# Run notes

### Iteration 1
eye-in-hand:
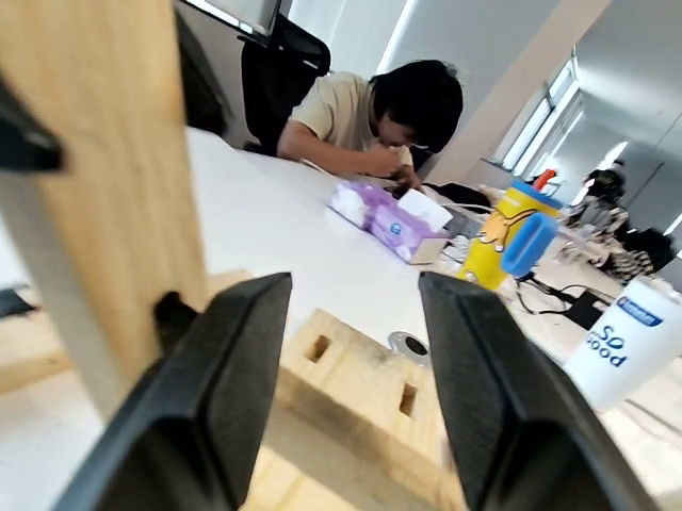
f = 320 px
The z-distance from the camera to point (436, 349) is 0.085 metres.
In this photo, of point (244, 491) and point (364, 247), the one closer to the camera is point (244, 491).
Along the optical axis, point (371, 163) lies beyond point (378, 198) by 0.287 metres.

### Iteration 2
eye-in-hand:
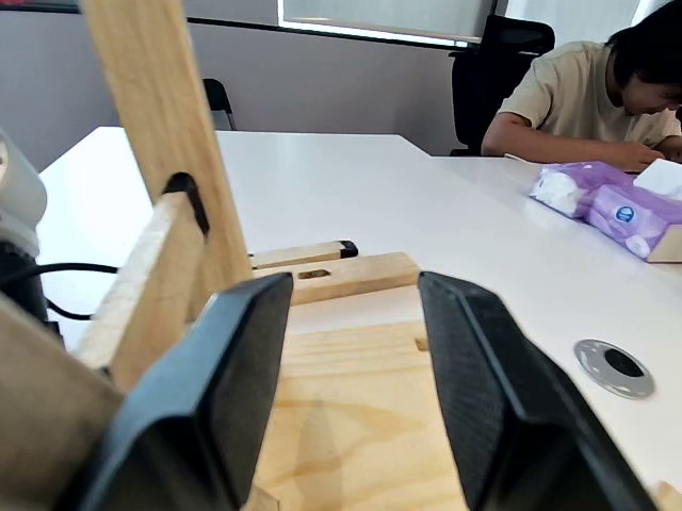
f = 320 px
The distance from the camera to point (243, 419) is 0.067 metres.
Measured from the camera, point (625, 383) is 0.247 metres away.
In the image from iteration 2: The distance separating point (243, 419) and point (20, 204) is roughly 0.152 metres.

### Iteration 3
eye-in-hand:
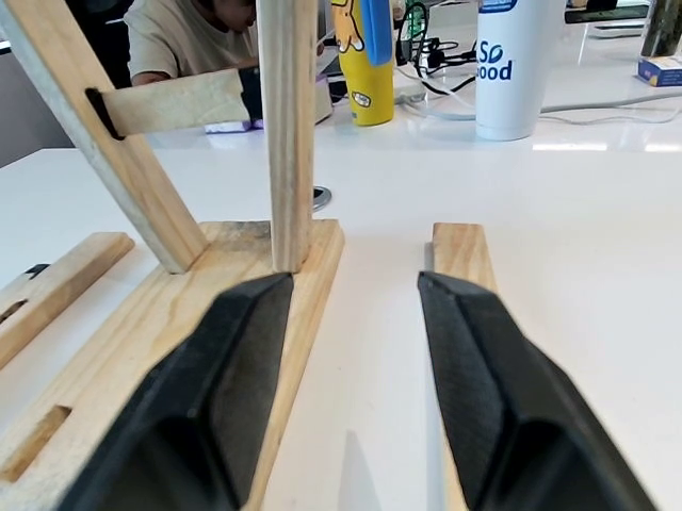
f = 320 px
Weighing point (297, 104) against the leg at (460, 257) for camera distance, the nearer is point (297, 104).
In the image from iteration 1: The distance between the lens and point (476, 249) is 0.543 metres.
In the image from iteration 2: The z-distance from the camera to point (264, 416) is 0.079 metres.
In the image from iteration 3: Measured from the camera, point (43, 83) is 0.175 metres away.
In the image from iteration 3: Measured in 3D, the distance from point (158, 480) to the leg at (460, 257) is 0.199 metres.
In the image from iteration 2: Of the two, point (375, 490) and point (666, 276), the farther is point (666, 276).
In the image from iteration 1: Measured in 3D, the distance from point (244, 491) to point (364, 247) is 0.479 metres.
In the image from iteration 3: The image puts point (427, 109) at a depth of 0.510 metres.
